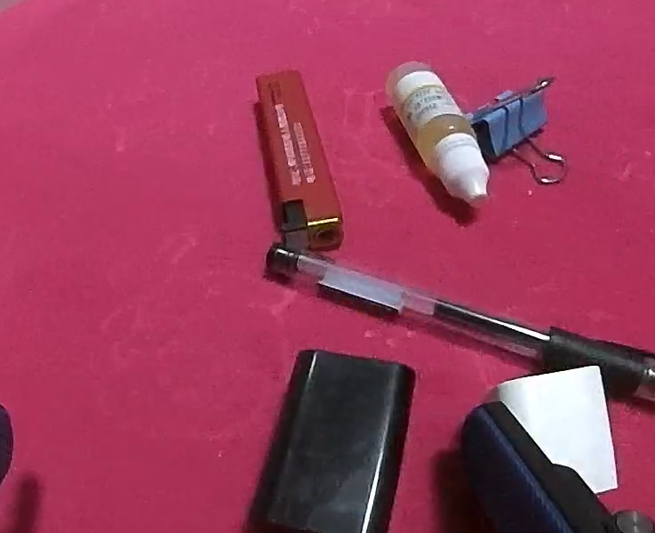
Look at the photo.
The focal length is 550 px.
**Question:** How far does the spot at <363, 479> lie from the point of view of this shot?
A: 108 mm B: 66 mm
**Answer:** A

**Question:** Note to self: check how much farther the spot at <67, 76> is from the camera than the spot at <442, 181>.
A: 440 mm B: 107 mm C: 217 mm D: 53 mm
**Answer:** D

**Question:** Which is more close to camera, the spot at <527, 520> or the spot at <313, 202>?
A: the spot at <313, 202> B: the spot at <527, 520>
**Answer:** B

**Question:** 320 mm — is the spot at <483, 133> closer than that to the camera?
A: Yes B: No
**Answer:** A

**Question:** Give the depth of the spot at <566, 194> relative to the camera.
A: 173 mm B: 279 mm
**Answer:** A

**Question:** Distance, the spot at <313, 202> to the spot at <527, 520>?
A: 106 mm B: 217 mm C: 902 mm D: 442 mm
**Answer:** A

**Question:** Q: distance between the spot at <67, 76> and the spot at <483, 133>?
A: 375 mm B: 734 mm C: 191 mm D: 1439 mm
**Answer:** C

